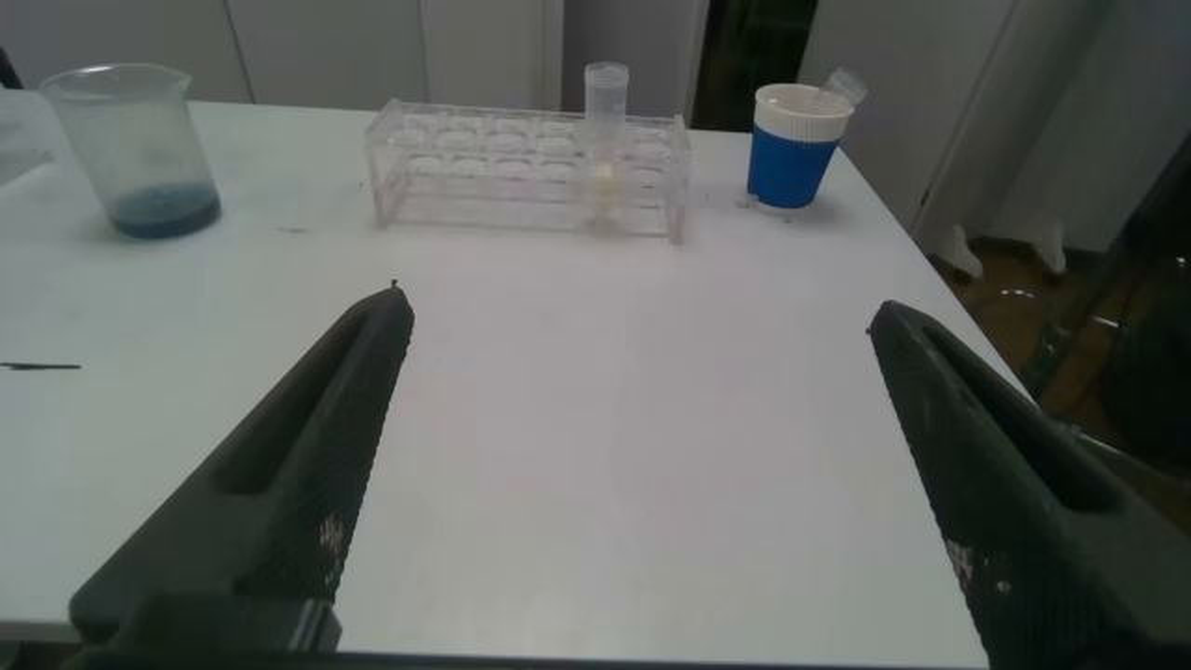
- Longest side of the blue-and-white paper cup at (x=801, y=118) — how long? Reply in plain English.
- The object referred to as the blue-and-white paper cup at (x=801, y=118) is roughly 100 millimetres long.
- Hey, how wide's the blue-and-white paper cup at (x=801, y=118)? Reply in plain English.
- In reality, the blue-and-white paper cup at (x=801, y=118) is 65 millimetres wide.
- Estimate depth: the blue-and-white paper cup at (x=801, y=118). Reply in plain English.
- From where the picture was taken, the blue-and-white paper cup at (x=801, y=118) is about 459 millimetres away.
